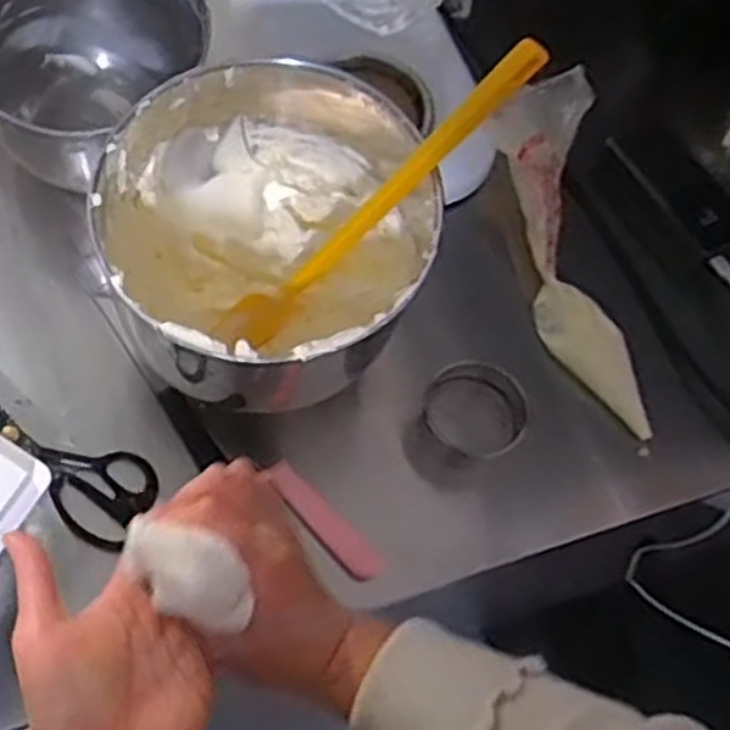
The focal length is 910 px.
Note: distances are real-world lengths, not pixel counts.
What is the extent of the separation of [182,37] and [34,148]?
165mm

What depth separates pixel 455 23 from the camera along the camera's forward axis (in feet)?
2.938

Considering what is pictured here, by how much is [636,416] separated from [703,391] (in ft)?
0.218

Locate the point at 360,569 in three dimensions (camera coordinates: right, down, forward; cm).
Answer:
(-1.0, 15.2, 70.3)

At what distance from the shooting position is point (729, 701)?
128.4 cm

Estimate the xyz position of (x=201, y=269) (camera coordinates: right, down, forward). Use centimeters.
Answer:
(-12.9, -7.4, 69.5)

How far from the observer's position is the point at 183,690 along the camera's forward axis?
1.489 feet

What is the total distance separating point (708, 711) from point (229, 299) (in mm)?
932

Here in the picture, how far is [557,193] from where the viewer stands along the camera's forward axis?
0.800 meters

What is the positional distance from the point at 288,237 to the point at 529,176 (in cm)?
22.3

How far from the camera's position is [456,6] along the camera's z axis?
887 mm

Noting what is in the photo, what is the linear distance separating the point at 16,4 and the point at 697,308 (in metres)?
0.622

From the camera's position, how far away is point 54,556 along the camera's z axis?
2.163ft

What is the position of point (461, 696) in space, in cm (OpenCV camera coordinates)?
(4.3, 16.8, 49.1)

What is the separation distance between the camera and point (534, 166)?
31.30 inches

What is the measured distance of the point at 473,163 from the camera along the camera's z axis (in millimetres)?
824

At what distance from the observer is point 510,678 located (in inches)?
19.46
